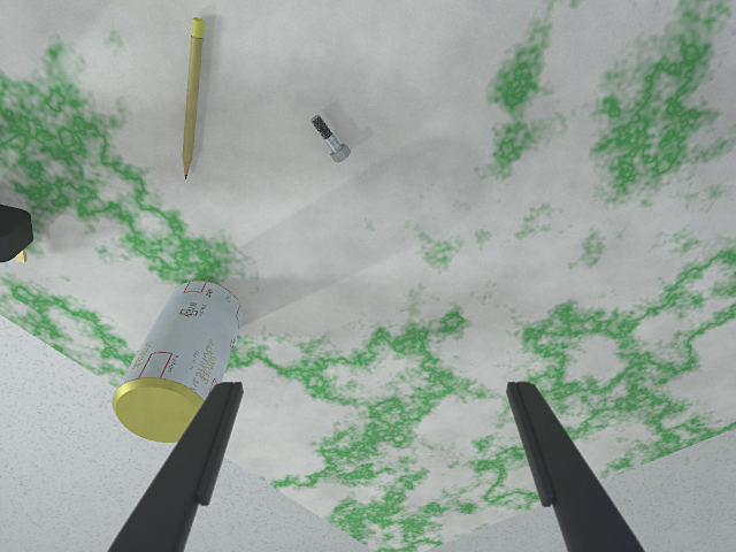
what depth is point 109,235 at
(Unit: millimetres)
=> In this image, the depth of point 109,235 is roughly 393mm.
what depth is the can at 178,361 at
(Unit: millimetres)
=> In this image, the depth of the can at 178,361 is roughly 336mm.
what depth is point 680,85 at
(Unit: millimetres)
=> In this image, the depth of point 680,85 is roughly 331mm.
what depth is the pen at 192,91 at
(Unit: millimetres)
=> In this image, the depth of the pen at 192,91 is roughly 324mm.
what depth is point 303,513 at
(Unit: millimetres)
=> In this image, the depth of point 303,513 is roughly 1806mm.
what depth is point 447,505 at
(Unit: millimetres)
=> In this image, the depth of point 447,505 is roughly 615mm.
